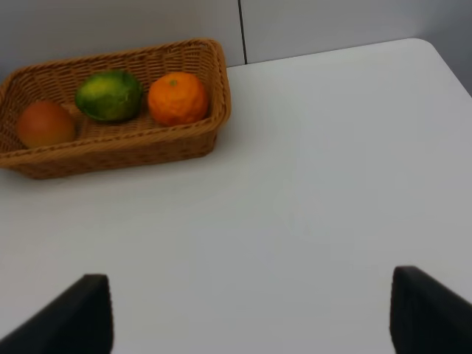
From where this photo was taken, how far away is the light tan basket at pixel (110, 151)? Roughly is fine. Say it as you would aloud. fifty-one centimetres
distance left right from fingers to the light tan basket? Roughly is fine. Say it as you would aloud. fifteen centimetres left
